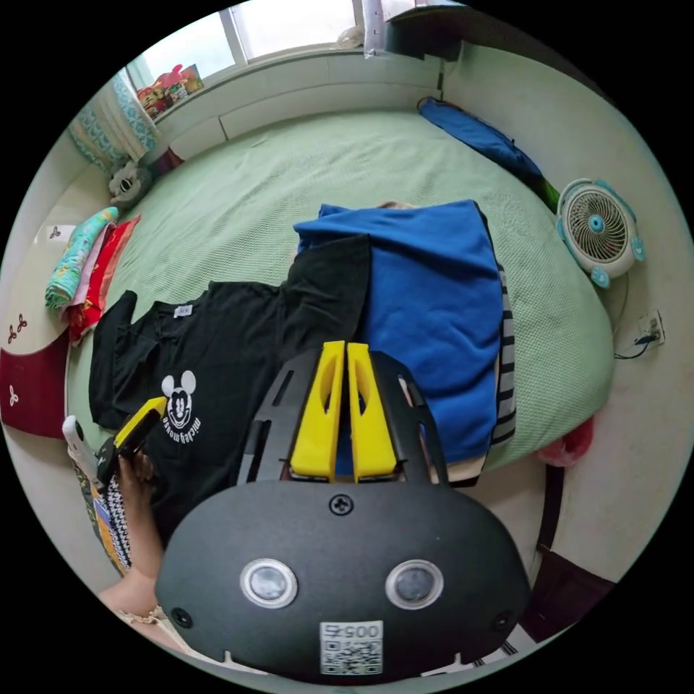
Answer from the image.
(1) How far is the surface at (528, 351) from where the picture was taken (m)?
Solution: Around 0.294 meters
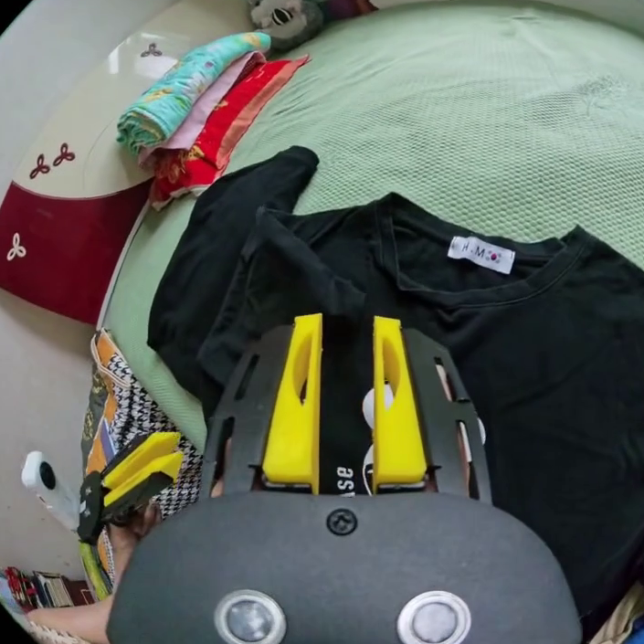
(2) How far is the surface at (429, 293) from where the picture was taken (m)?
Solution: Around 0.226 meters
